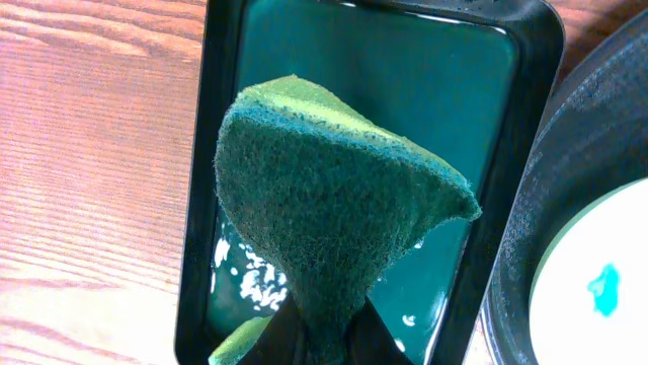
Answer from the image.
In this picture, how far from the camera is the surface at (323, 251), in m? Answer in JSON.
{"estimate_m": 0.070}

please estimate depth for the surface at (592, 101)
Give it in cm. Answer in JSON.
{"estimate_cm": 20.0}

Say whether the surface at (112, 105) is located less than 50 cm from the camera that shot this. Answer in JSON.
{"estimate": true}

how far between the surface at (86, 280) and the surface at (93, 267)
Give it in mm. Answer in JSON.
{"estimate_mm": 14}

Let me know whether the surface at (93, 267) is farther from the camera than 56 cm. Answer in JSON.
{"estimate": false}

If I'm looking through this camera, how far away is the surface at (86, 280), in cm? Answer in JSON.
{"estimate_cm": 26.7}

